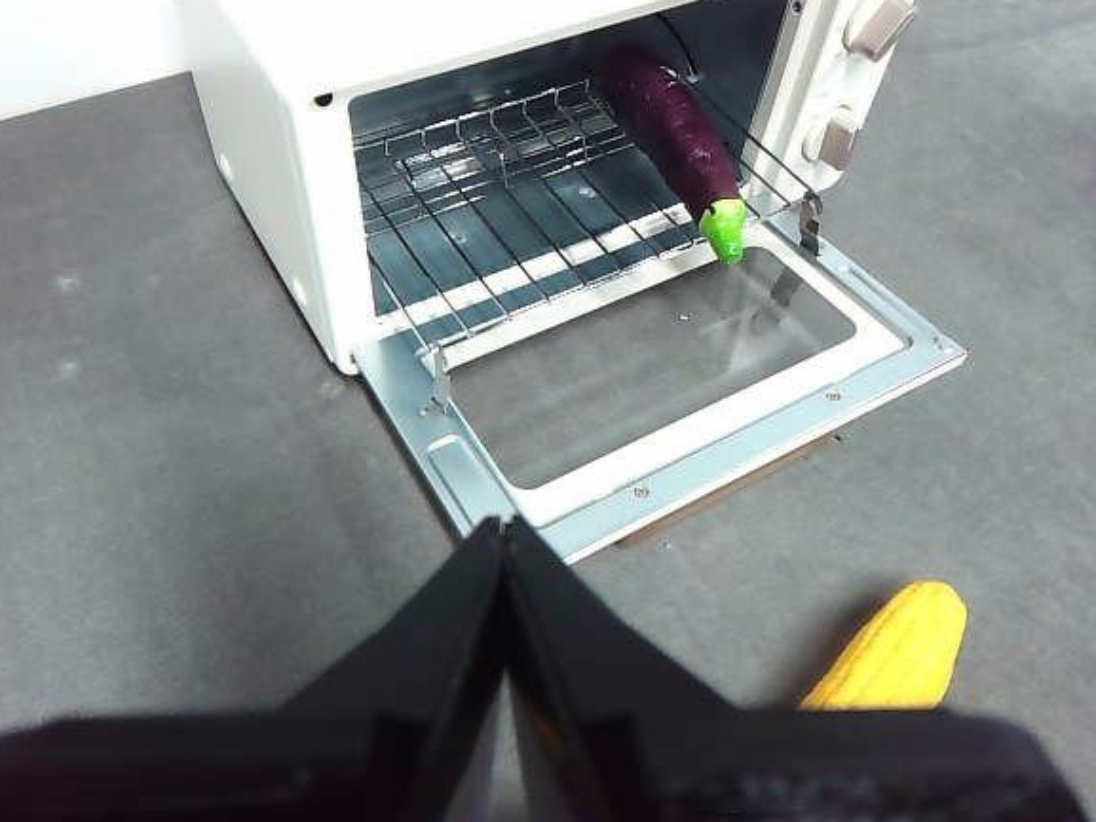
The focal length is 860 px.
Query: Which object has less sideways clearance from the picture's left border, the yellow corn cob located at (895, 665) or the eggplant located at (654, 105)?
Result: the eggplant
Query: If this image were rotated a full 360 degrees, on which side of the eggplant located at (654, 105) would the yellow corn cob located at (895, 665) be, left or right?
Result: right
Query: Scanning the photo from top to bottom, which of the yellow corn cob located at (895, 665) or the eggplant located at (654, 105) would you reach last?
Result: the yellow corn cob
